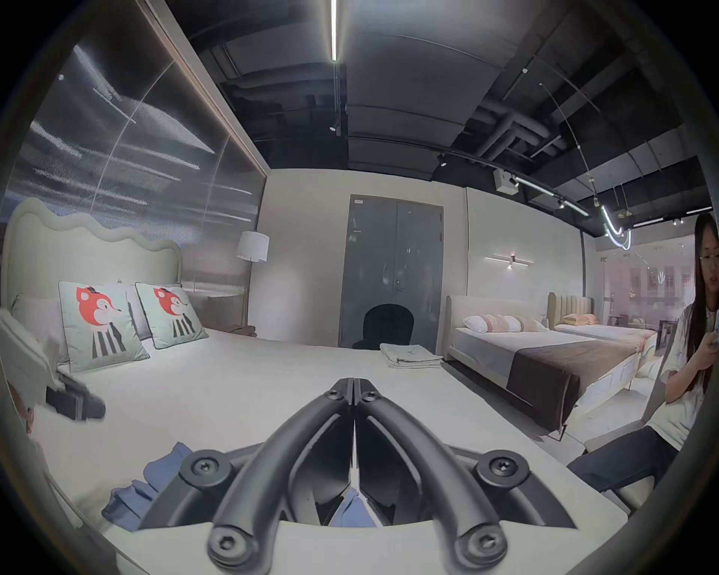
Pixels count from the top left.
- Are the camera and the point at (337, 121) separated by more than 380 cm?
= no
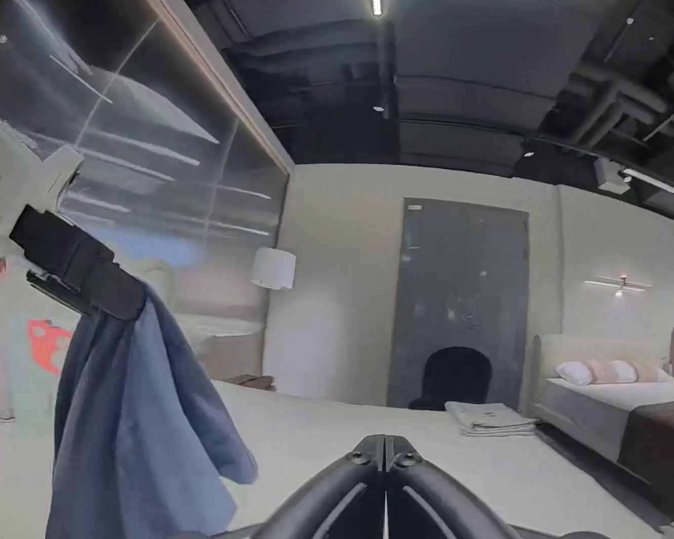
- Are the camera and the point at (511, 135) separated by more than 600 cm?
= no
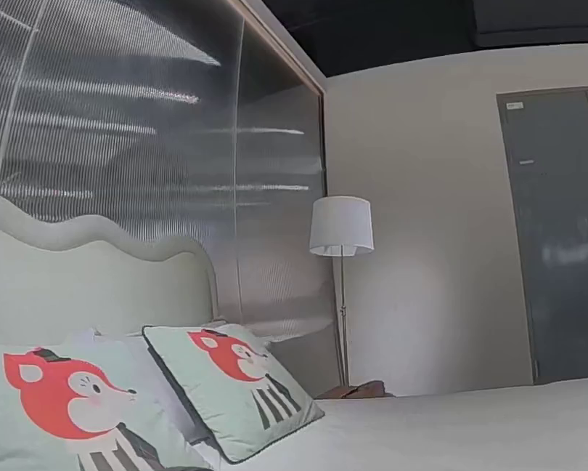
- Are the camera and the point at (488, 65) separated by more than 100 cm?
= yes
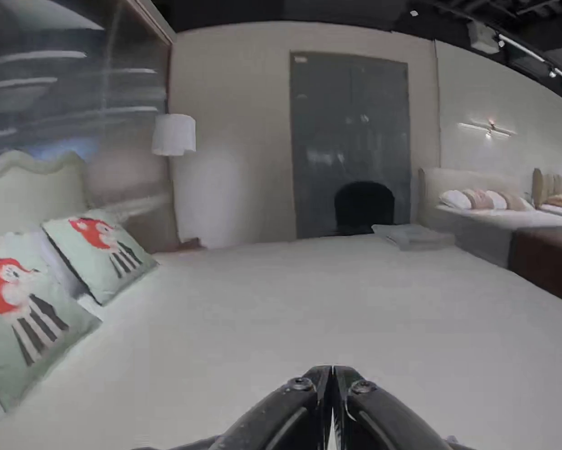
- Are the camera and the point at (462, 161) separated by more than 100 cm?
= yes
